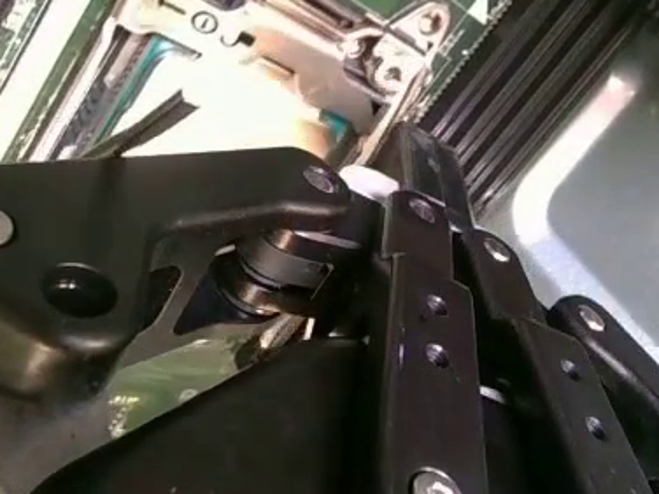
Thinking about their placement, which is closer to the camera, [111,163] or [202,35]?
[111,163]

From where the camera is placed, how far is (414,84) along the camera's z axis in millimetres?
149

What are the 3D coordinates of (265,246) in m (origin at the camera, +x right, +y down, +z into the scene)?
(-0.009, 0.000, 0.102)

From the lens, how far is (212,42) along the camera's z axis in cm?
12.0

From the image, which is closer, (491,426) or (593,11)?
(491,426)

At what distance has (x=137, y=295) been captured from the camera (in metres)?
0.075

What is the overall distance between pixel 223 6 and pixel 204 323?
0.054 m

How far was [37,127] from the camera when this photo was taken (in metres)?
0.123

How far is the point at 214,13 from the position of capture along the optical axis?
116mm

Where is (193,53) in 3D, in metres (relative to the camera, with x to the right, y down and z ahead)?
(-0.023, -0.034, 0.120)

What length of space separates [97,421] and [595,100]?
15.7 cm

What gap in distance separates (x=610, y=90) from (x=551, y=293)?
0.190 feet

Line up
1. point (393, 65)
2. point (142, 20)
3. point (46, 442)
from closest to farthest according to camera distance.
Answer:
point (46, 442) < point (142, 20) < point (393, 65)

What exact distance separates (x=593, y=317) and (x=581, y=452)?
4.3cm

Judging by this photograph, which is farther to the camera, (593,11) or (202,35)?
(593,11)

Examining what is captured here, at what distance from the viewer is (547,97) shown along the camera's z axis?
0.165 metres

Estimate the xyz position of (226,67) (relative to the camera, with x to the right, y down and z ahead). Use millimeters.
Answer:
(-18, -32, 124)

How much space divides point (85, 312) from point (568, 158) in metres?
0.149

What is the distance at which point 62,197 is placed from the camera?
8.1cm

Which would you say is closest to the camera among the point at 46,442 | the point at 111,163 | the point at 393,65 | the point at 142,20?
the point at 46,442

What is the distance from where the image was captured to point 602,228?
7.00 inches

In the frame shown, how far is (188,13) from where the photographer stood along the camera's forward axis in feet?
0.377
